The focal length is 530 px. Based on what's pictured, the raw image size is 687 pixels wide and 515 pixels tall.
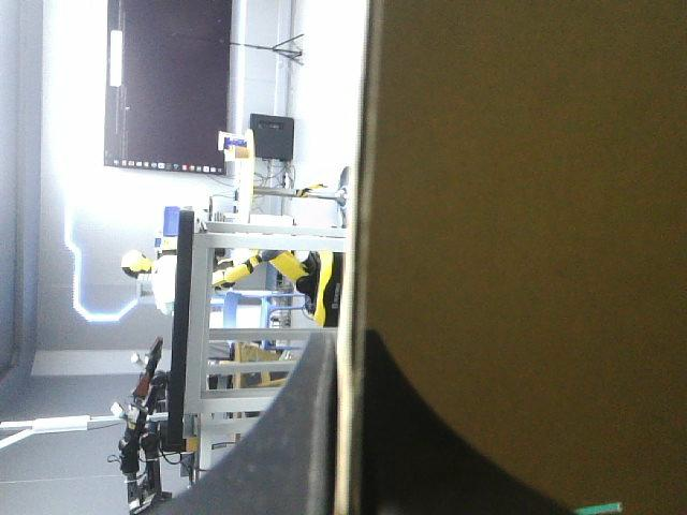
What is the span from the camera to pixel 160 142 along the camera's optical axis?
6.508 m

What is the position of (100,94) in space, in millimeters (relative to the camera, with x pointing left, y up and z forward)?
(2869, 1639, 6443)

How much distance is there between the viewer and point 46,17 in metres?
6.214

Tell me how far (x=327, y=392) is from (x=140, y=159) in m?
6.893

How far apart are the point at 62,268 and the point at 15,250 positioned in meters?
0.549

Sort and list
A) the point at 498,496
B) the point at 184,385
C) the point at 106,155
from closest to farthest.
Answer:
1. the point at 498,496
2. the point at 184,385
3. the point at 106,155

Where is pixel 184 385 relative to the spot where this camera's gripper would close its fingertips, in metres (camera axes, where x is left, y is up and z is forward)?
(0.507, -0.475, 1.623)

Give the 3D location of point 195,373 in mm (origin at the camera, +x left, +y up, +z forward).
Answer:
(472, -473, 1761)

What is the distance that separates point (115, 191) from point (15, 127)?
4.132 feet

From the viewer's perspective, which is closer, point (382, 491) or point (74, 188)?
point (382, 491)

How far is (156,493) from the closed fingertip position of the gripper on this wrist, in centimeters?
209.1

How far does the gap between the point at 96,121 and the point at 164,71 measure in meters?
1.032

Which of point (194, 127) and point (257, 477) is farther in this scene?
point (194, 127)

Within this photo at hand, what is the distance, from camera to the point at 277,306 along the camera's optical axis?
513.0 cm

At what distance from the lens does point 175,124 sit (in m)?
6.517

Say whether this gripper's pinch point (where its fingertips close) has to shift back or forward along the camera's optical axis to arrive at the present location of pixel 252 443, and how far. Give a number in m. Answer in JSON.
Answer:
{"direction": "back", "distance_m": 0.045}

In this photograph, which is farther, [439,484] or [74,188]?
[74,188]

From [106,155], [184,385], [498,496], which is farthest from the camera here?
[106,155]

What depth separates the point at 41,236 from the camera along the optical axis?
6520 mm

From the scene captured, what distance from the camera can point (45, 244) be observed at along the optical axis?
654.1 cm

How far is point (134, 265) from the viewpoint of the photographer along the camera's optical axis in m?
3.523

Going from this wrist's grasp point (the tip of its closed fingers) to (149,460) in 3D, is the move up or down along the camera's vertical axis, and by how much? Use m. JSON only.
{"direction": "down", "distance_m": 0.782}

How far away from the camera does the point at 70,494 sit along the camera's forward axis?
4677 mm

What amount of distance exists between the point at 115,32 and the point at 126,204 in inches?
79.66

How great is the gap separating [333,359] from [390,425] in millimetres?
26

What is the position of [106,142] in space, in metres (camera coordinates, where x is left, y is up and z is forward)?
(2.774, 1.063, 6.393)

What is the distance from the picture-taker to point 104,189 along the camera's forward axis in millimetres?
6571
